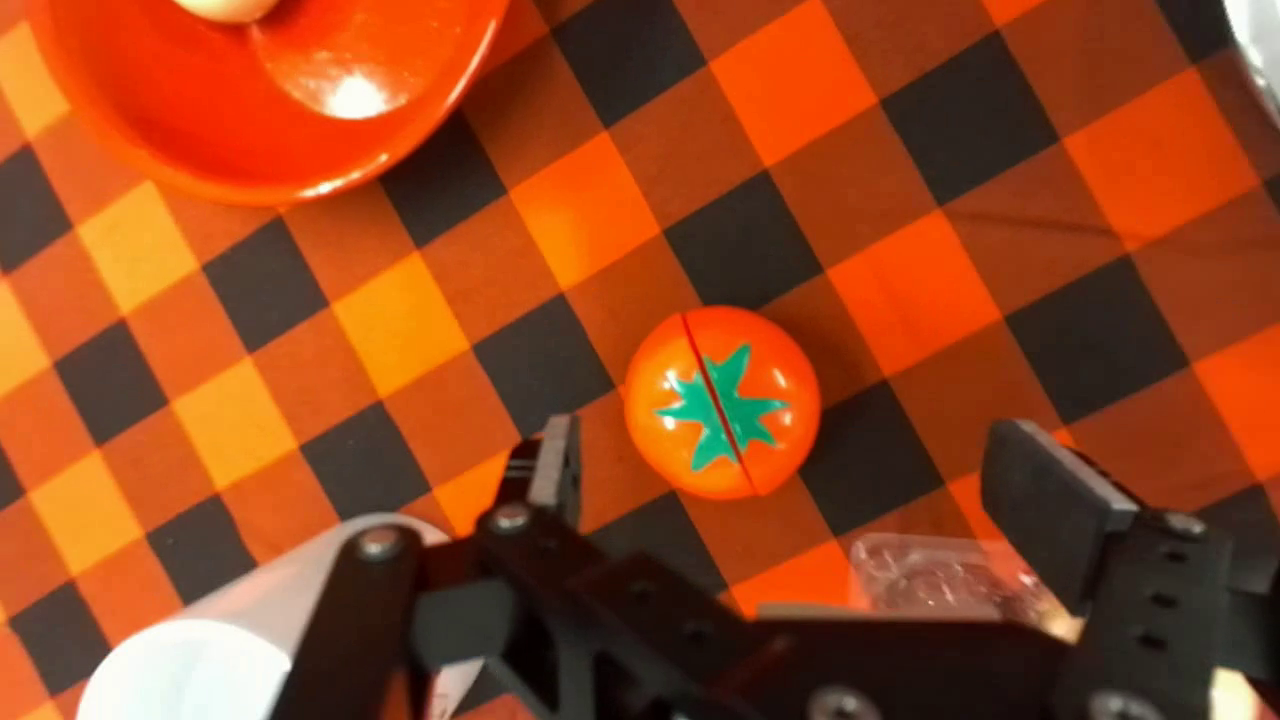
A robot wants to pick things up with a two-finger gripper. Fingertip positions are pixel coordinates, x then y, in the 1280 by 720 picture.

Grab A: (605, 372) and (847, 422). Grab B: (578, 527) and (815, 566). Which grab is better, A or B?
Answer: A

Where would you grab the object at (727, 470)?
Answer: [[609, 348], [843, 439]]

